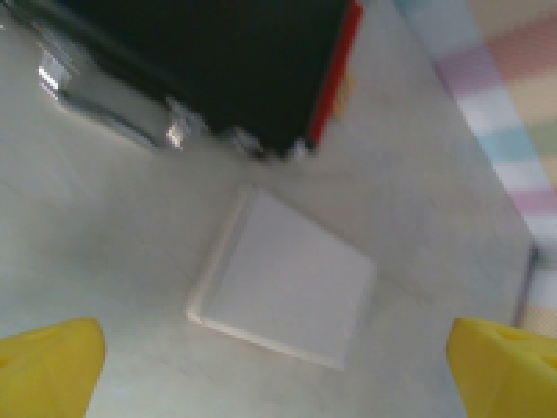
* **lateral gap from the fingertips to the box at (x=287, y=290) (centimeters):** right 1.4
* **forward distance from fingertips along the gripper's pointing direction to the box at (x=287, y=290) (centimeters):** 21.2
